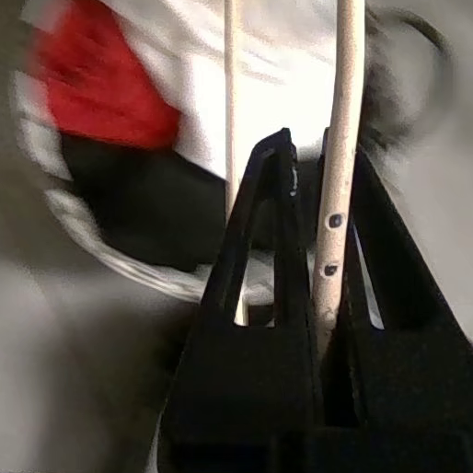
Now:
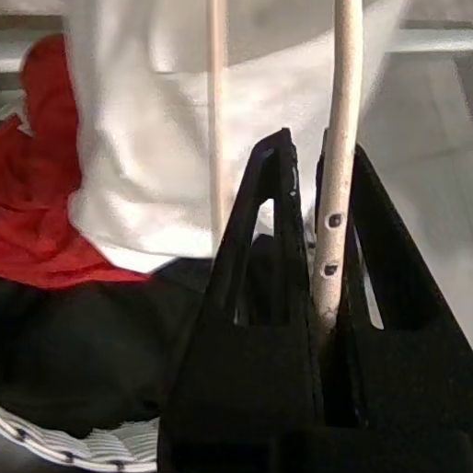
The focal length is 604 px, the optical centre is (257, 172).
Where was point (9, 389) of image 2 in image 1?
[120, 231]
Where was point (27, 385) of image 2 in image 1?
[135, 228]
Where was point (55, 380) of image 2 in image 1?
[160, 222]
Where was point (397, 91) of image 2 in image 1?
out of view
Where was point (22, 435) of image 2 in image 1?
[137, 272]
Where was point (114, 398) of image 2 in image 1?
[215, 235]
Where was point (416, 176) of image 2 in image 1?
out of view
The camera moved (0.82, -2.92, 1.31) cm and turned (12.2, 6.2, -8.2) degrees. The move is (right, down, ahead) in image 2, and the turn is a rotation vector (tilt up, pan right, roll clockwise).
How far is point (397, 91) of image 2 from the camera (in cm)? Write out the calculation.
Match in image 1: out of view, so can't triangulate
Depth by eye ~ 132.5 cm
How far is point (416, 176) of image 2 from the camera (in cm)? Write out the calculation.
Match in image 1: out of view, so can't triangulate
Depth by eye ~ 131.4 cm
